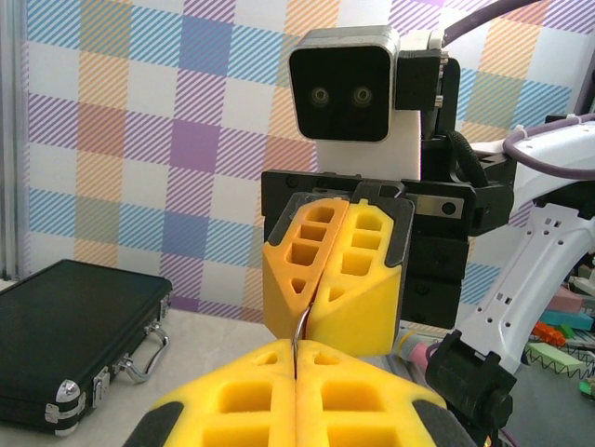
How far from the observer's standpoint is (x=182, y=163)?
69.6cm

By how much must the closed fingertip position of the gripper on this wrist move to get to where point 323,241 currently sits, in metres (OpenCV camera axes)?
(0.011, -0.029, 0.042)

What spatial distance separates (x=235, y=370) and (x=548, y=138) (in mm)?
379

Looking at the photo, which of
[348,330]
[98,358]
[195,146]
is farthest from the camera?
[195,146]

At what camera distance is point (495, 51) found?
0.648 meters

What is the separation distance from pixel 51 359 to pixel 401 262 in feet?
1.430

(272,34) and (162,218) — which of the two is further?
(162,218)

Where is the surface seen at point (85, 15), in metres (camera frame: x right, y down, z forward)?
(-0.363, -0.366, 0.633)

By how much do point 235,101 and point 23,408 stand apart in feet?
1.761

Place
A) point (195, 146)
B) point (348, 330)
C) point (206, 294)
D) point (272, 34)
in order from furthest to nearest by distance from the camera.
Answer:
point (206, 294)
point (195, 146)
point (272, 34)
point (348, 330)

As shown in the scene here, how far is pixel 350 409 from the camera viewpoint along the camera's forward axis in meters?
0.074

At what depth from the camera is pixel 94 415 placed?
0.418 m

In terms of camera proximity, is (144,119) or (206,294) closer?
(144,119)

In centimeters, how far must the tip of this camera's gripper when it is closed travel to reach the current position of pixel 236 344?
54.7

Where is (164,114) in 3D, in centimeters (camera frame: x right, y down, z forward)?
(-23.8, -20.5, 67.4)

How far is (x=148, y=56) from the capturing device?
2.130ft

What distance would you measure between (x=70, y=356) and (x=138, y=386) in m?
0.101

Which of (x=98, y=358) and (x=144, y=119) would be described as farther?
(x=144, y=119)

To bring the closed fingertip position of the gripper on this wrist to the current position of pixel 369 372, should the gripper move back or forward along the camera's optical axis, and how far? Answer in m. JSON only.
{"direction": "back", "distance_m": 0.020}

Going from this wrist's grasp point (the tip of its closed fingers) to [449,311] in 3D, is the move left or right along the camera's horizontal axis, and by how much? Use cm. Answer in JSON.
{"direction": "right", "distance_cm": 7.2}

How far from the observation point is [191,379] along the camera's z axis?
1.659 ft

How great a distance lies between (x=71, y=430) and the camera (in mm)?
383

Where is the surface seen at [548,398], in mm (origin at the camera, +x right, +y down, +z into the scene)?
(431, 292, 609)

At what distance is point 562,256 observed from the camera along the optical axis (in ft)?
1.307

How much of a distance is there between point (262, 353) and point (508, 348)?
16.38 inches

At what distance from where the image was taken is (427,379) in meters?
0.442

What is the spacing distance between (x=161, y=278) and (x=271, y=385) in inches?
24.33
